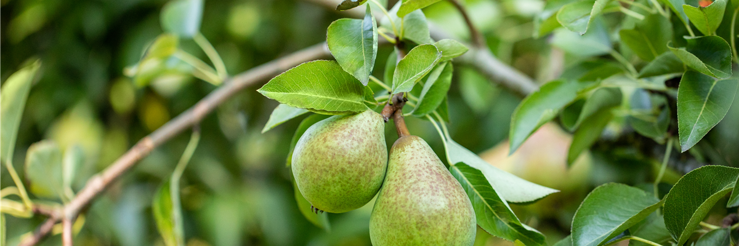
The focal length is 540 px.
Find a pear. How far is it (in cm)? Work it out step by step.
Position in the image: (341, 161)
Edge pixels: (310, 203), (377, 113)
Apparent size = sqrt((377 - 310)^2 + (203 - 113)^2) = 112 px
Actual size: about 7.4 cm
Distance = focal length * actual size / apparent size = 540 * 7.4 / 112 = 35.7 cm
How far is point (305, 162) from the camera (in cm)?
35.9
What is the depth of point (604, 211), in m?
0.415
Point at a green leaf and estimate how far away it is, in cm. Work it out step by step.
Position in the image: (498, 177)
Edge pixels: (446, 146), (541, 198)
Apparent size = sqrt((541 - 446)^2 + (198 - 146)^2) = 108 px
Actual size: about 8.3 cm
Distance = focal length * actual size / apparent size = 540 * 8.3 / 108 = 41.5 cm
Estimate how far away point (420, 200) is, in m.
0.344
